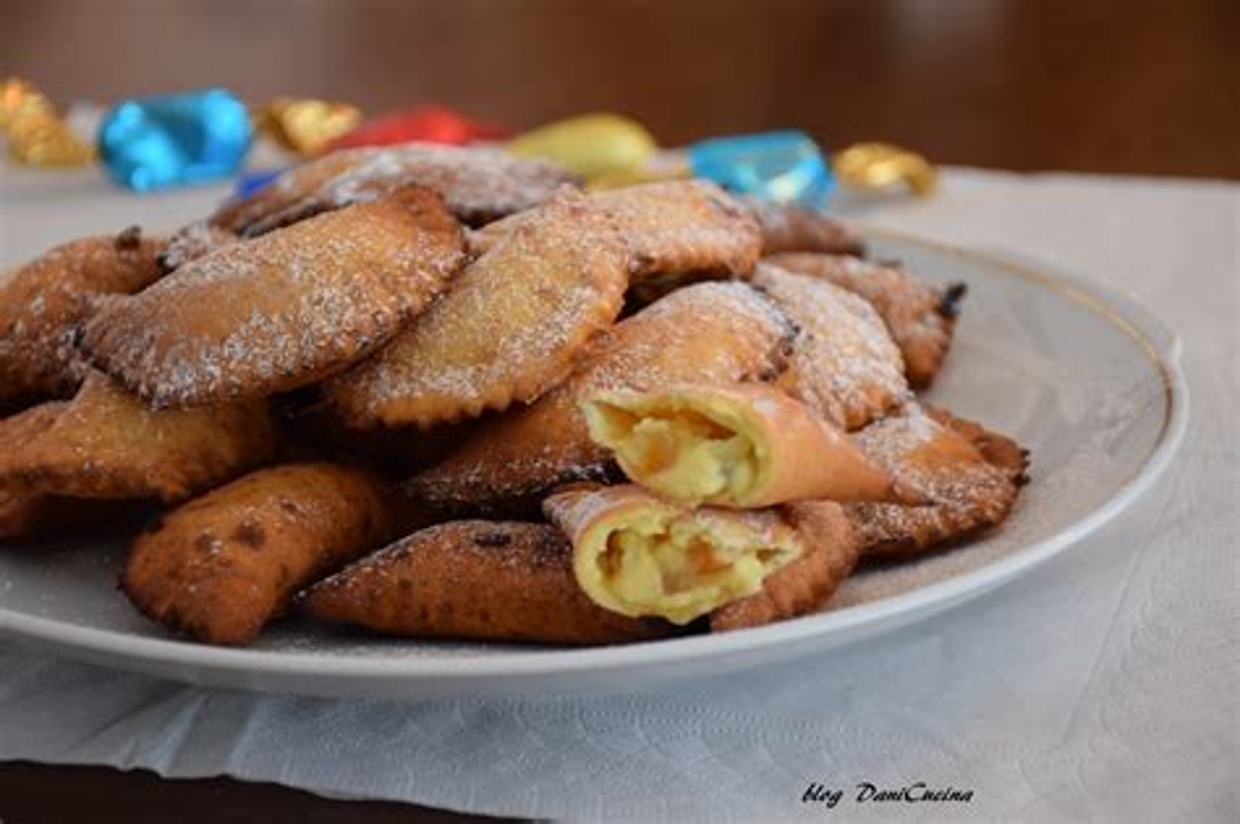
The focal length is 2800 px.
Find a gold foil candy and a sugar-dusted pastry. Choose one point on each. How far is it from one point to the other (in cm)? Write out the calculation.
Gold foil candy: at (589, 145), depth ≈ 92.6 cm
Sugar-dusted pastry: at (281, 304), depth ≈ 62.8 cm
Gap in the image plane ≈ 9.2 cm
Depth gap = 92.6 - 62.8 = 29.8 cm
Straight-line distance = √(gap in the image plane² + depth gap²) = √(9.2² + 29.8²) = 31.2 cm
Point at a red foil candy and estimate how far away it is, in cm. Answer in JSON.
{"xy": [419, 129], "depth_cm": 94.7}
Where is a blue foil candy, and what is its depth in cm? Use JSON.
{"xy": [173, 139], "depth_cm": 95.0}
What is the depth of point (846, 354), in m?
0.667
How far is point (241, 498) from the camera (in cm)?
62.5
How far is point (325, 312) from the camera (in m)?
0.628
